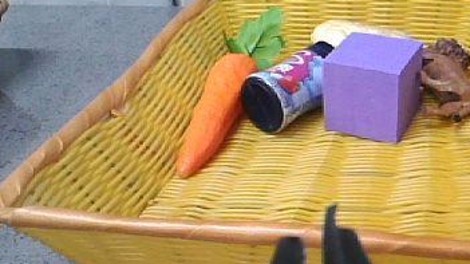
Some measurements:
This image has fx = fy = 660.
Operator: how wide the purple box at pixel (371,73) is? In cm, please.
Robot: 7.5
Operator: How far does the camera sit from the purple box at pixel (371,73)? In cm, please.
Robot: 46.9
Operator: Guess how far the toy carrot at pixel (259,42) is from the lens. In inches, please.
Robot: 22.5
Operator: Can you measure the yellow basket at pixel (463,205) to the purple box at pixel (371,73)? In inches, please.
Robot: 4.5
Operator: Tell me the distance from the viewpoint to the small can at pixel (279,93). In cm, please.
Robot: 49.1
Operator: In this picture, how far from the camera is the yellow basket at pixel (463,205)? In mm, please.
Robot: 416
